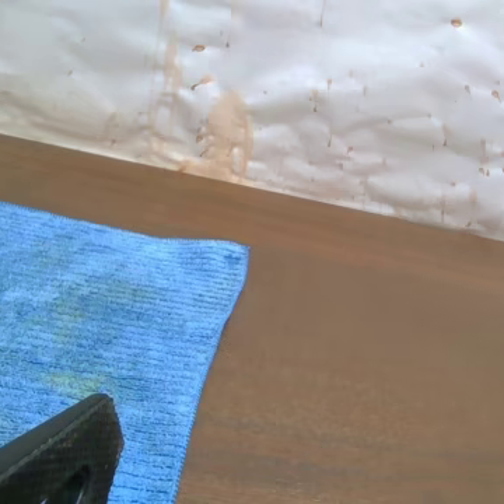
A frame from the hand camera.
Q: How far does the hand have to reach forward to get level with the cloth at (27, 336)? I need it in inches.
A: Roughly 6.6 inches ahead of the tips.
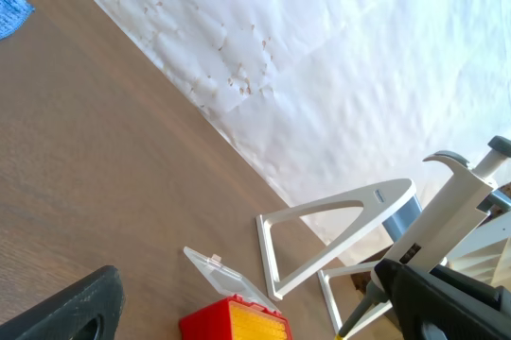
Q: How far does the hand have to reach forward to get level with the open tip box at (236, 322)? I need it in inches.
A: Roughly 4.4 inches ahead of the tips.
